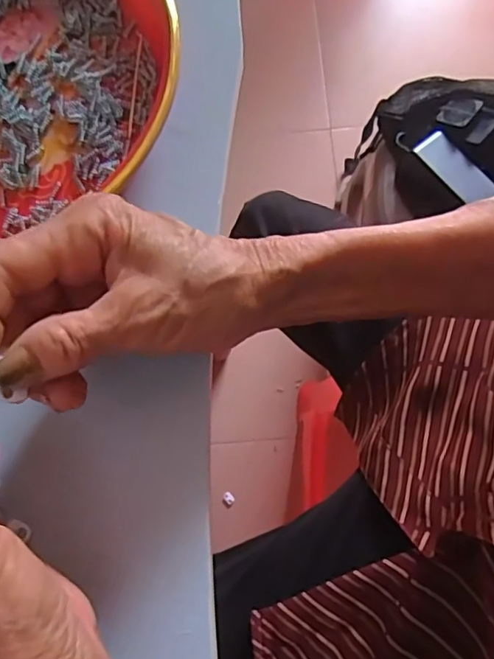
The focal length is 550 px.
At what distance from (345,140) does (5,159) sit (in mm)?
949

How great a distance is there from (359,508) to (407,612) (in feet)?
0.27

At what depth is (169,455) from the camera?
0.875 ft

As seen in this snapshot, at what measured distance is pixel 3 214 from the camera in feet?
0.94

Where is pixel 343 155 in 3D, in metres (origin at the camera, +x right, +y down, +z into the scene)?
(0.195, -0.351, 1.142)

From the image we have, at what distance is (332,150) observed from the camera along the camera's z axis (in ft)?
3.73

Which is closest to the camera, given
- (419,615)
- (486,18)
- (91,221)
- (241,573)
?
(91,221)

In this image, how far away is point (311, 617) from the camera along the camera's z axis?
400 mm

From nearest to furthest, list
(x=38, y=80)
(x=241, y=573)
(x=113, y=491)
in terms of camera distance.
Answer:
(x=113, y=491), (x=38, y=80), (x=241, y=573)

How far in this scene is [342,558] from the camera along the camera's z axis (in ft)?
1.33

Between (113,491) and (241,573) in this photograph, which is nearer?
(113,491)

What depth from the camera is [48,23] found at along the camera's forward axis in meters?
0.31

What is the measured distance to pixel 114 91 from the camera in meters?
0.30

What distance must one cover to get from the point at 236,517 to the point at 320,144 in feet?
2.44

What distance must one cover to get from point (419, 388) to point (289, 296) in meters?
0.22

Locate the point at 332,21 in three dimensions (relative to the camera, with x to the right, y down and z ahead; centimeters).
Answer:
(22.3, -80.9, 149.7)

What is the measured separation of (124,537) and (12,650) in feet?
0.31

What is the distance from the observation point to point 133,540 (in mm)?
254

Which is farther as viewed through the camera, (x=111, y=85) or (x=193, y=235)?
(x=111, y=85)

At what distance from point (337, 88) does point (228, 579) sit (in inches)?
58.27

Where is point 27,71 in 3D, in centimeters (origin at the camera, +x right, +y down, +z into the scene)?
(-11.8, -13.9, 30.2)

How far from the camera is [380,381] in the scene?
45.4 centimetres

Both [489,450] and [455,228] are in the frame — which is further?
[489,450]
